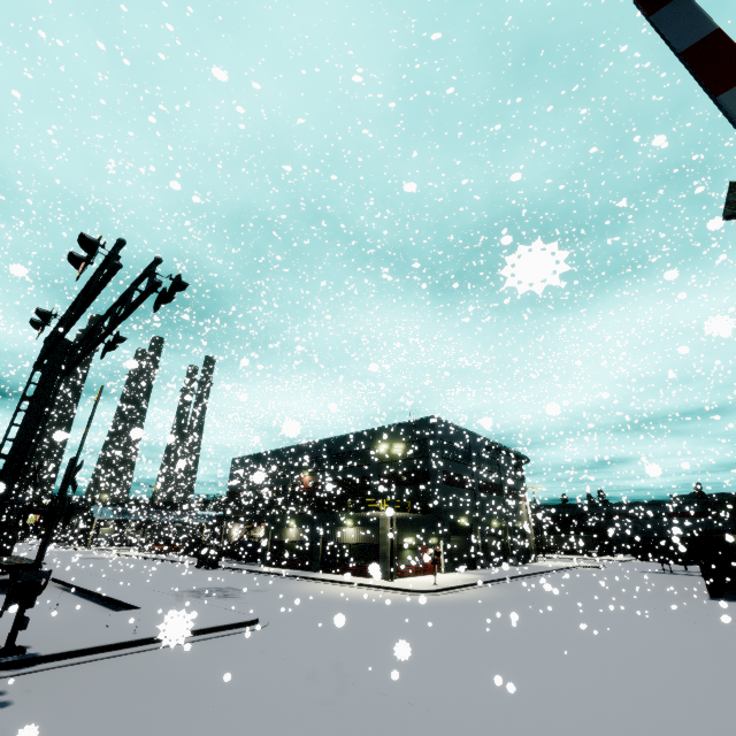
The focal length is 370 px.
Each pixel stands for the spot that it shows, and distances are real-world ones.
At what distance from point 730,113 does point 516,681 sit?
39.3ft

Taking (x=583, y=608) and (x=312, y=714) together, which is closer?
(x=312, y=714)

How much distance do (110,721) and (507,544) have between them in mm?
46576

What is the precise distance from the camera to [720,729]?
715 centimetres

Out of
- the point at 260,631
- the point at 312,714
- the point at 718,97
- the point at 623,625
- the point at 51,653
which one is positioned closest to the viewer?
the point at 718,97

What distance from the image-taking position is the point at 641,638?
13602 millimetres

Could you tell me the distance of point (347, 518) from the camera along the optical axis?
32.8m

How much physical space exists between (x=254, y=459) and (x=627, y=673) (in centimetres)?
5641

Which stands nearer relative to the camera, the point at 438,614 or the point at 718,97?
the point at 718,97

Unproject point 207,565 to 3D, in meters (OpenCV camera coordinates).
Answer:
(-15.83, 19.46, 36.31)

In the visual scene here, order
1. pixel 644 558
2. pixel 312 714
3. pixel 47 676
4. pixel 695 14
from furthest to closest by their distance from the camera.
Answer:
pixel 644 558 → pixel 47 676 → pixel 312 714 → pixel 695 14

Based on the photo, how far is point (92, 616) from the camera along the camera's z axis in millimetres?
14430

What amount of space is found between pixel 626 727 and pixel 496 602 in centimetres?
1521

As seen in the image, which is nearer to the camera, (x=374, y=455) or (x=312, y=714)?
(x=312, y=714)

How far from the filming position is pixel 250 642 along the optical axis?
40.7 feet

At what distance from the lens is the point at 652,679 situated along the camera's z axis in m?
9.68

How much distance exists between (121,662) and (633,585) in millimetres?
34796

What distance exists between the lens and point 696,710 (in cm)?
795

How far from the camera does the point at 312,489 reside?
160 ft

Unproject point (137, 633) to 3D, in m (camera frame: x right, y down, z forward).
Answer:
(-7.66, 8.81, 12.23)

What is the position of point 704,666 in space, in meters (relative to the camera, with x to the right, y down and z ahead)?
(9.81, 8.70, 10.73)

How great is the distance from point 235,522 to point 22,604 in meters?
49.4

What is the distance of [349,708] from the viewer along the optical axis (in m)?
7.74
